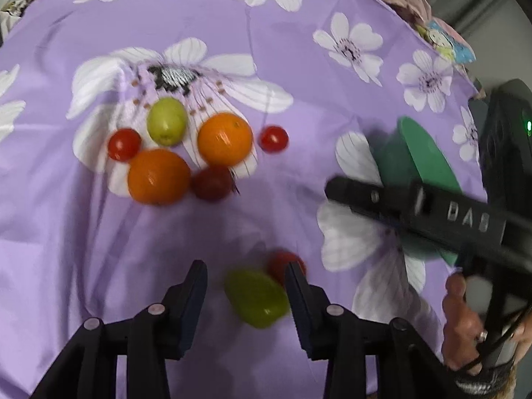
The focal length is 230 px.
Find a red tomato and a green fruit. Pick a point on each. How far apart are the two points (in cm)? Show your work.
Red tomato: pixel (124, 144), depth ≈ 13.9 cm
Green fruit: pixel (255, 295), depth ≈ 12.5 cm
Gap in the image plane ≈ 13.4 cm
Depth gap = 13.9 − 12.5 = 1.4 cm
Distance = √(gap in the image plane² + depth gap²) = √(13.4² + 1.4²) = 13.5 cm
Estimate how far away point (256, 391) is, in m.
0.12
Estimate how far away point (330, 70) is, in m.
0.33
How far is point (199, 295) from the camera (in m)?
0.10
